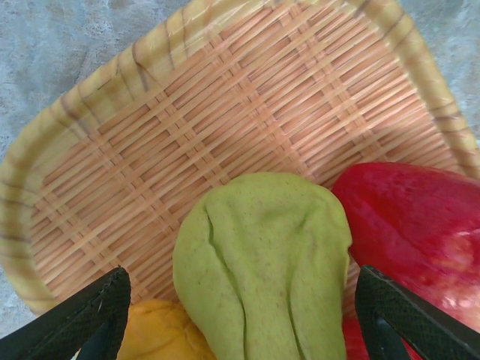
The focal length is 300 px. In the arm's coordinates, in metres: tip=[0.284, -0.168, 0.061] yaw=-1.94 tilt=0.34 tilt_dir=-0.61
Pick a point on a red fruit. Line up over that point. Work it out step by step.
Red fruit: at (420, 225)
Where the gripper would land: (243, 282)
Error right in the image ≈ 0.060 m
Error up in the image ≈ 0.017 m
Image right, in the arm's axes = (cos(yaw), sin(yaw)) = (cos(-1.94), sin(-1.94)) = (-0.361, -0.933)
Image up, in the arm's axes = (-sin(yaw), cos(yaw)) = (0.933, -0.361)
Move = error right · image right + error up · image up = 0.060 · (-0.361, -0.933) + 0.017 · (0.933, -0.361) = (-0.006, -0.062) m
Target = tip + move = (0.284, -0.168) + (-0.006, -0.062) = (0.278, -0.230) m
Length of the move = √((-0.006)² + (-0.062)²) = 0.062 m
Lined up before the move (within 0.02 m)? 0.062 ≥ 0.02, so no
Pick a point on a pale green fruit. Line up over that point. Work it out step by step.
Pale green fruit: at (262, 262)
Where the gripper would land: (243, 282)
Error right in the image ≈ 0.006 m
Error up in the image ≈ 0.008 m
Image right, in the arm's axes = (cos(yaw), sin(yaw)) = (cos(-1.94), sin(-1.94)) = (-0.361, -0.933)
Image up, in the arm's axes = (-sin(yaw), cos(yaw)) = (0.933, -0.361)
Move = error right · image right + error up · image up = 0.006 · (-0.361, -0.933) + 0.008 · (0.933, -0.361) = (0.005, -0.008) m
Target = tip + move = (0.284, -0.168) + (0.005, -0.008) = (0.289, -0.176) m
Length of the move = √(0.005² + (-0.008)²) = 0.009 m
Lined up before the move (within 0.02 m)? 0.009 < 0.02, so yes
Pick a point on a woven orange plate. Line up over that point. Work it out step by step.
Woven orange plate: at (226, 97)
Where the gripper would land: (243, 282)
Error right in the image ≈ -0.003 m
Error up in the image ≈ 0.064 m
Image right, in the arm's axes = (cos(yaw), sin(yaw)) = (cos(-1.94), sin(-1.94)) = (-0.361, -0.933)
Image up, in the arm's axes = (-sin(yaw), cos(yaw)) = (0.933, -0.361)
Move = error right · image right + error up · image up = -0.003 · (-0.361, -0.933) + 0.064 · (0.933, -0.361) = (0.061, -0.020) m
Target = tip + move = (0.284, -0.168) + (0.061, -0.020) = (0.345, -0.188) m
Length of the move = √(0.061² + (-0.020)²) = 0.064 m
Lined up before the move (within 0.02 m)? 0.064 ≥ 0.02, so no
